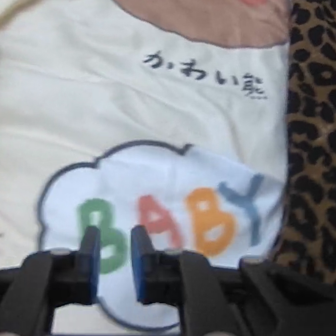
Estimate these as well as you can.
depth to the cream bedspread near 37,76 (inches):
9.8
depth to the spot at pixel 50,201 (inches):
8.7
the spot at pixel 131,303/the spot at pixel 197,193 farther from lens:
spot at pixel 197,193
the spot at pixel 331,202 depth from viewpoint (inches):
9.3
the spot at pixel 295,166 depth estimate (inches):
9.5
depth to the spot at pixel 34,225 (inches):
8.4
